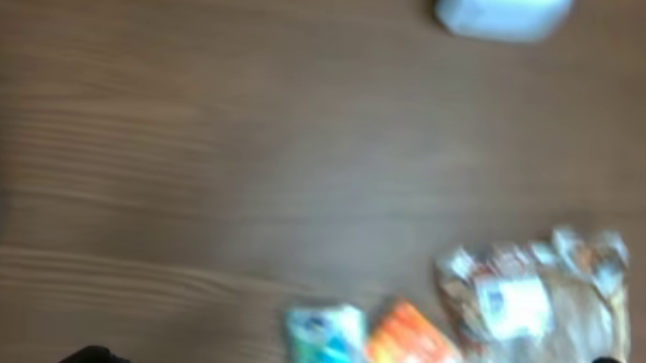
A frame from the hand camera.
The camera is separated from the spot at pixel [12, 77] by 17 inches.
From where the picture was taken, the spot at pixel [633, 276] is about 18 inches away.
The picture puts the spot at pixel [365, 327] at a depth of 17 inches.
